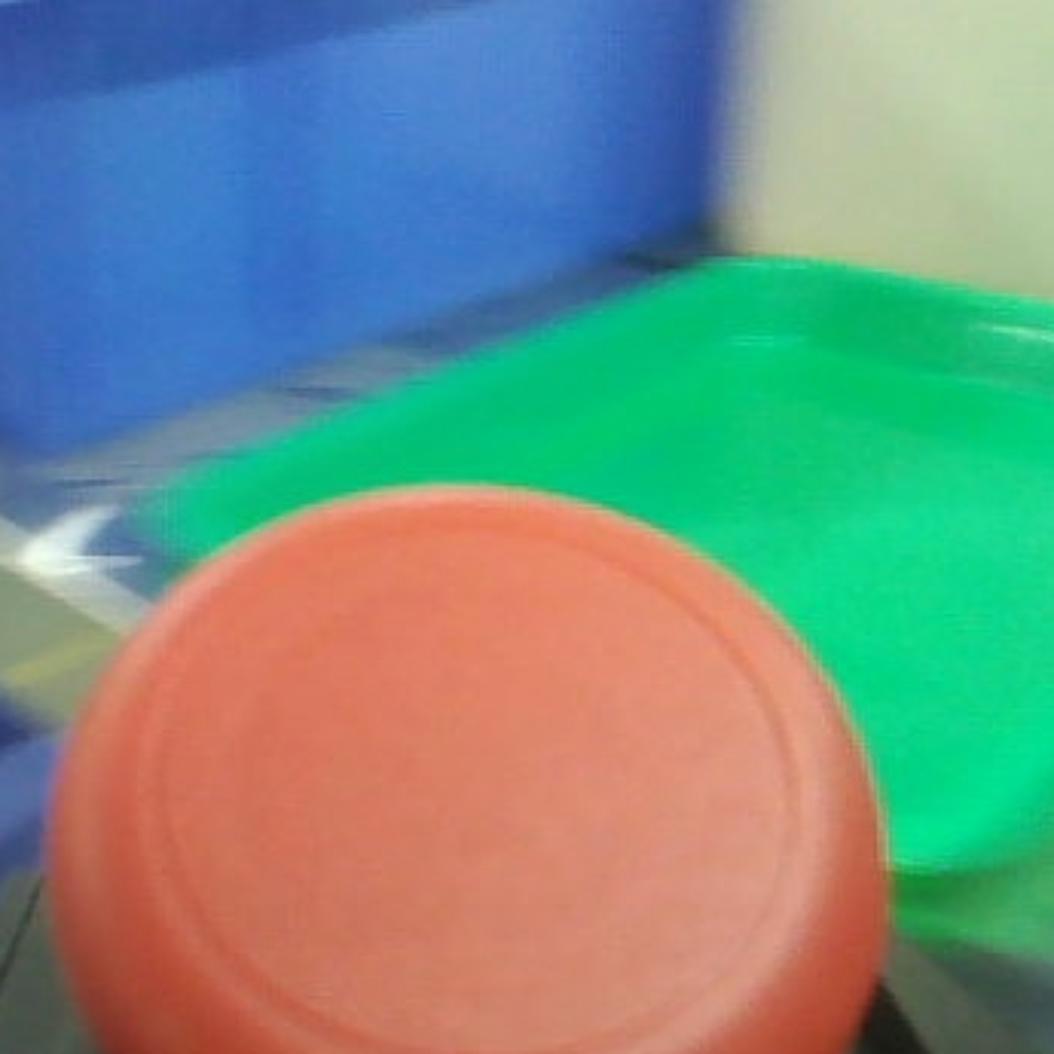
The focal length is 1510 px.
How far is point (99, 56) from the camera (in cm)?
48.4
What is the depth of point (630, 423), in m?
0.534
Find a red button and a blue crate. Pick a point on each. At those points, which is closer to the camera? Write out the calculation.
Red button: at (468, 850), depth ≈ 7.3 cm
Blue crate: at (74, 169), depth ≈ 49.3 cm
Compare the depths: 7.3 < 49.3
Closer to the camera: red button
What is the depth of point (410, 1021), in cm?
6.8
